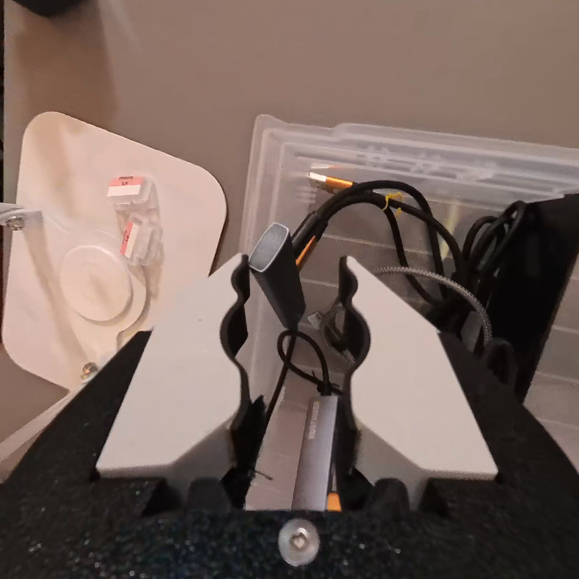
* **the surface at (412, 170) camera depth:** 176 mm
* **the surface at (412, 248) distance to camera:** 242 mm
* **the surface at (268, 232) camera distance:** 140 mm
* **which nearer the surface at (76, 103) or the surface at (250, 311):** The surface at (250, 311)
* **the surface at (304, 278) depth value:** 263 mm
